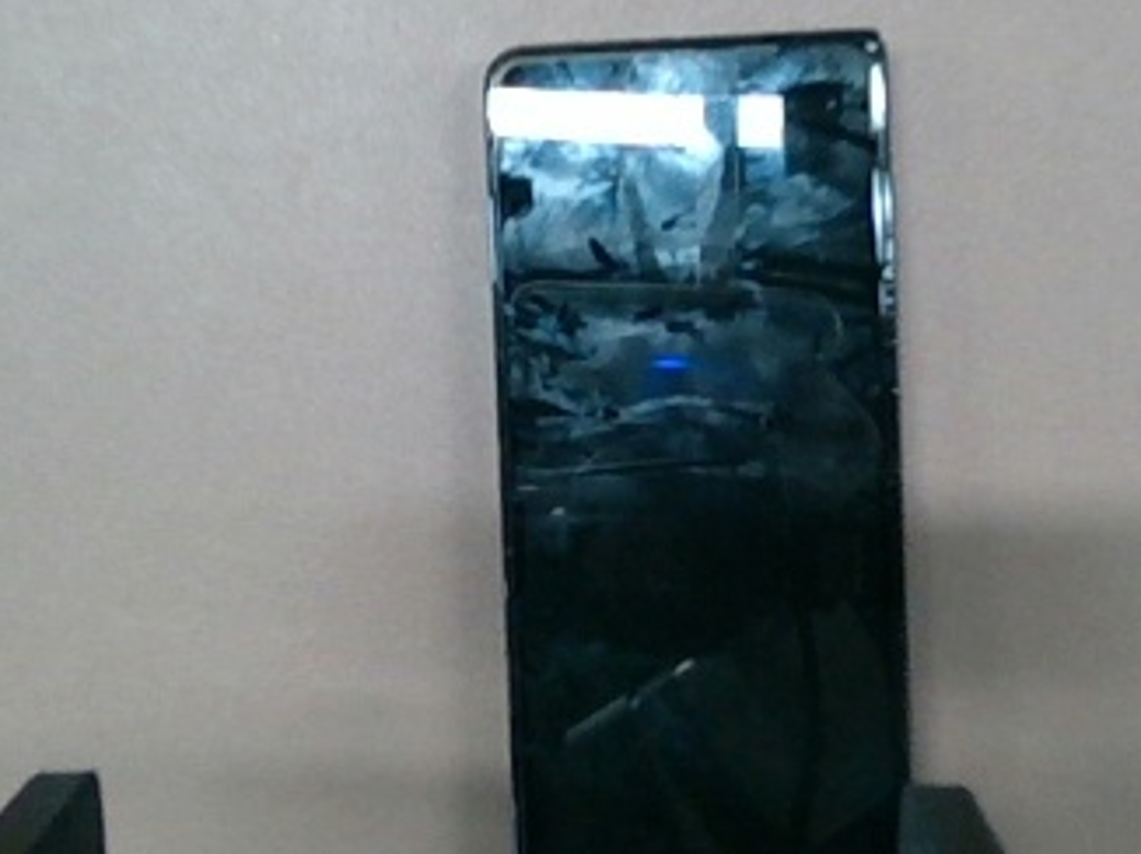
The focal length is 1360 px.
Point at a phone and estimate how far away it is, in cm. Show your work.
Location: (684, 187)
Edge pixels: (501, 485), (896, 470)
Span in pixels = √((896 − 501)² + (485 − 470)²) = 395 px
Physical span ≈ 6.7 cm
Depth = focal length × physical span / span in pixels = 1360 × 6.7 / 395 = 23.1 cm
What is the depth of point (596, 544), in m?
0.23
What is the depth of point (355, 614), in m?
0.25
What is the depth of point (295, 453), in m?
0.25
